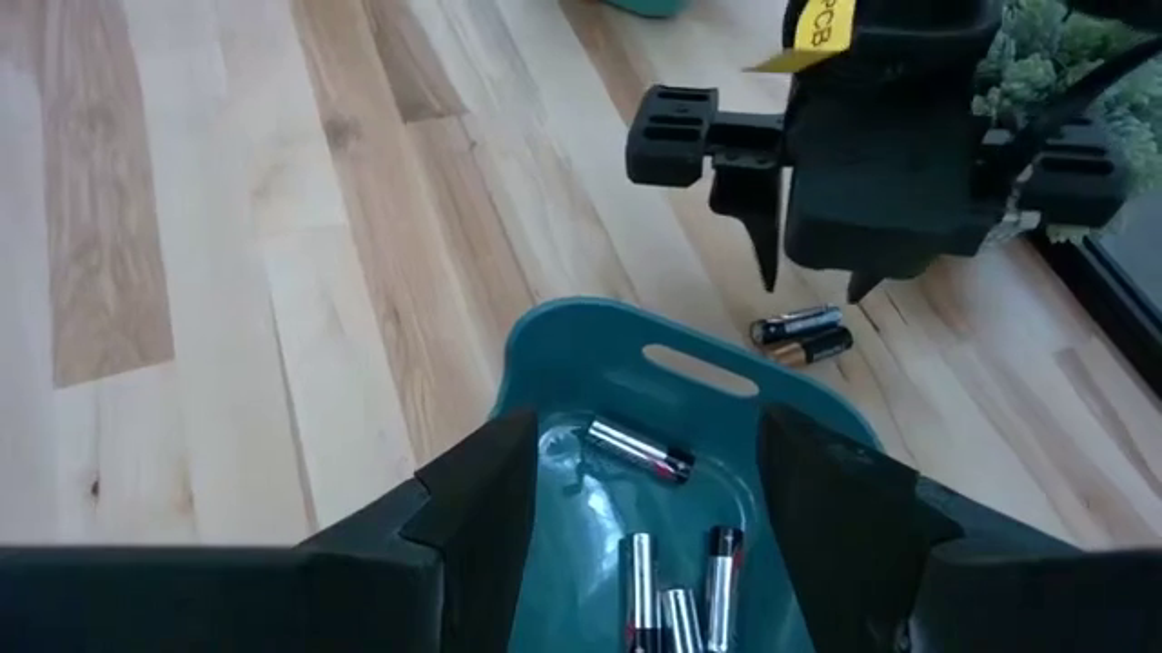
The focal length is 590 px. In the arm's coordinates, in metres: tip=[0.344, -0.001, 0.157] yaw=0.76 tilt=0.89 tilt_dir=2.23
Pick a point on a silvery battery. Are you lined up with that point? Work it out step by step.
Silvery battery: pixel (679, 619)
Spot straight below the gripper: (567, 561)
Error right in the image: about 0.045 m
Error up in the image: about -0.022 m
Image right, in the arm's axes = (cos(yaw), sin(yaw)) = (cos(0.76), sin(0.76)) = (0.725, 0.689)
Image up, in the arm's axes = (-sin(yaw), cos(yaw)) = (-0.689, 0.725)
Move = error right * image right + error up * image up = 0.045 * (0.725, 0.689) + (-0.022) * (-0.689, 0.725) = (0.048, 0.015) m
Goal = tip + move = (0.344, -0.001) + (0.048, 0.015) = (0.392, 0.014) m
Length of the move = sqrt(0.048^2 + 0.015^2) = 0.050 m
Lined up (within 0.02 m)? 0.050 >= 0.02, so no
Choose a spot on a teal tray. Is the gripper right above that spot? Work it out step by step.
Teal tray: pixel (583, 374)
Spot straight below the gripper: (567, 561)
Error right in the image: about 0.002 m
Error up in the image: about 0.069 m
Image right, in the arm's axes = (cos(yaw), sin(yaw)) = (cos(0.76), sin(0.76)) = (0.725, 0.689)
Image up, in the arm's axes = (-sin(yaw), cos(yaw)) = (-0.689, 0.725)
Move = error right * image right + error up * image up = 0.002 * (0.725, 0.689) + 0.069 * (-0.689, 0.725) = (-0.046, 0.051) m
Goal = tip + move = (0.344, -0.001) + (-0.046, 0.051) = (0.298, 0.050) m
Length of the move = sqrt((-0.046)^2 + 0.051^2) = 0.069 m
Lined up (within 0.02 m)? 0.069 >= 0.02, so no
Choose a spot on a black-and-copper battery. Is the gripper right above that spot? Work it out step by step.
Black-and-copper battery: pixel (792, 325)
Spot straight below the gripper: (567, 561)
Error right in the image: about 0.116 m
Error up in the image: about 0.118 m
Image right, in the arm's axes = (cos(yaw), sin(yaw)) = (cos(0.76), sin(0.76)) = (0.725, 0.689)
Image up, in the arm's axes = (-sin(yaw), cos(yaw)) = (-0.689, 0.725)
Move = error right * image right + error up * image up = 0.116 * (0.725, 0.689) + 0.118 * (-0.689, 0.725) = (0.003, 0.165) m
Goal = tip + move = (0.344, -0.001) + (0.003, 0.165) = (0.347, 0.164) m
Length of the move = sqrt(0.003^2 + 0.165^2) = 0.165 m
Lined up (within 0.02 m)? 0.165 >= 0.02, so no
